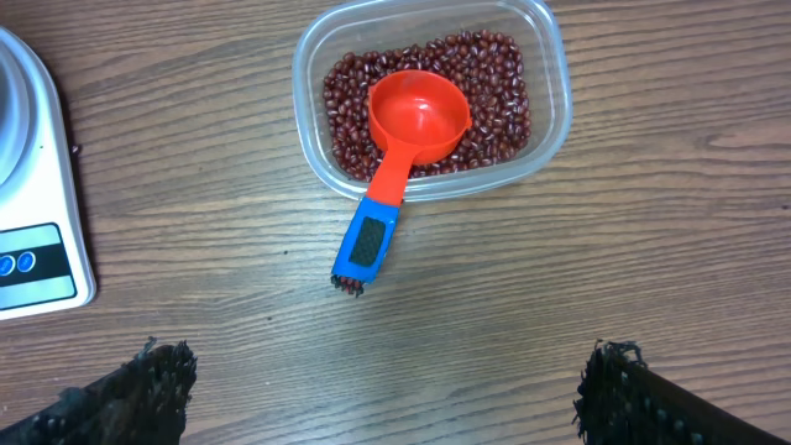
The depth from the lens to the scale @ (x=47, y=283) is 11.2 inches.
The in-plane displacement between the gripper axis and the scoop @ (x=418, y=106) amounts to 0.6 inches right and 1.1 inches up.
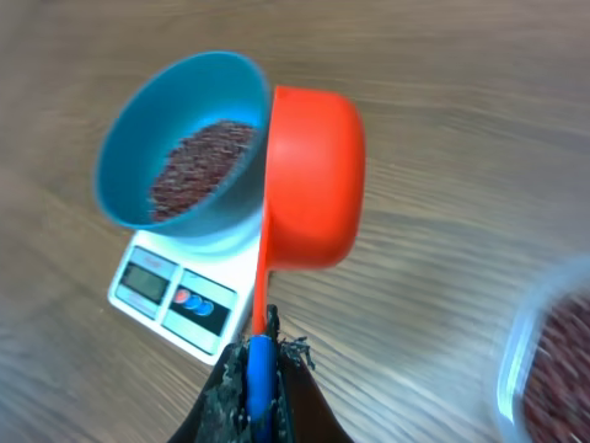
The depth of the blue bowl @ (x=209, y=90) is 14.9 inches.
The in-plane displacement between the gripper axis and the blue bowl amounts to 2.5 inches left and 1.0 inches up.
